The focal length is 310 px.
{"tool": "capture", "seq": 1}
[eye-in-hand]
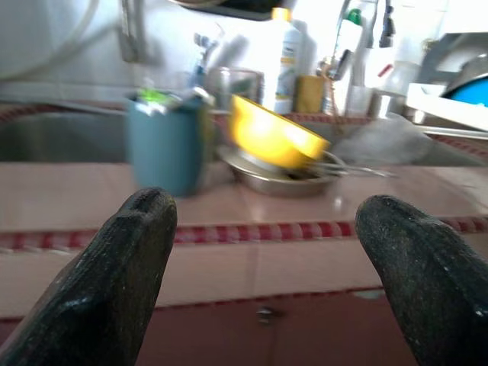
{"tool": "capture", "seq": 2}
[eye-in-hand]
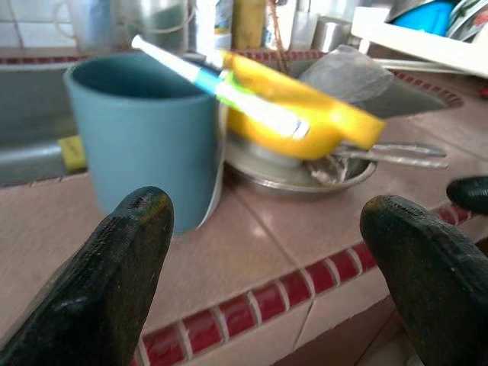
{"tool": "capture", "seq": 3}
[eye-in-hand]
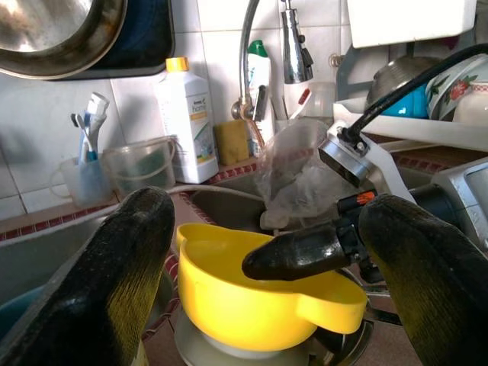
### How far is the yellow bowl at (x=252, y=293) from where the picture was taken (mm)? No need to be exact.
168 mm

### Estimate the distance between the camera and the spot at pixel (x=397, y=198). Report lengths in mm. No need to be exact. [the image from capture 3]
94 mm

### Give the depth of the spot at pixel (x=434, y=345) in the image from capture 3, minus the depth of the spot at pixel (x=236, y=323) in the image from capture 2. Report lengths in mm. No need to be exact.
-87 mm

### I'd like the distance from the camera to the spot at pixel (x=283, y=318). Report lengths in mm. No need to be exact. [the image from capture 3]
171 mm

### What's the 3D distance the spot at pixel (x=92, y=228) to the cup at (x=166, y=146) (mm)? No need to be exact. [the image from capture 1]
90 mm

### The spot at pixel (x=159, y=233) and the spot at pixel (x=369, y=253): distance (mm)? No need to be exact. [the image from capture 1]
64 mm

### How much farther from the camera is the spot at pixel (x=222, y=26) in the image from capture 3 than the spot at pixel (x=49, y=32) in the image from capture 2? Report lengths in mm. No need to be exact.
130 mm

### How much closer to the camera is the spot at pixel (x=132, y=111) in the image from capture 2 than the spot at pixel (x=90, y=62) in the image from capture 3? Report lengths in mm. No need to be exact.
353 mm

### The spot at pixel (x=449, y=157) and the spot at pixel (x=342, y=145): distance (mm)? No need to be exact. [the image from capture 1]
220 mm

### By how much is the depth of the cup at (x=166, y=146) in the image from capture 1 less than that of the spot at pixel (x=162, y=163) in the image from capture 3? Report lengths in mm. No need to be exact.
253 mm

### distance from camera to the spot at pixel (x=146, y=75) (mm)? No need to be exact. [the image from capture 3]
565 mm

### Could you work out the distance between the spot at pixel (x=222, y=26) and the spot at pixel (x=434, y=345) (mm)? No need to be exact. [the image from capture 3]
662 mm

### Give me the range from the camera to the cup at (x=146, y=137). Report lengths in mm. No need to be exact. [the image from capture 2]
132 mm

